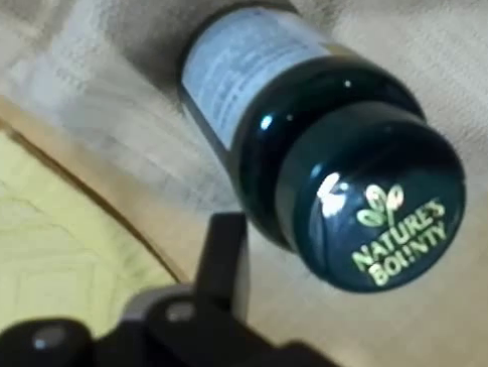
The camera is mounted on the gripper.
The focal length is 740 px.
**For my lab report, what is the width of the small dark bottle, in cm? Reply in plain English.**
Probably around 4.7 cm.

**Would you say the small dark bottle or the large yellow cloth is farther from the camera? Reply in plain English.**
I'd go with the large yellow cloth.

**If you stretched a string from the small dark bottle at x=343, y=168 straight to the large yellow cloth at x=8, y=254, how long would it be, in cm? Reply in plain English.**
It's about 13.6 cm.

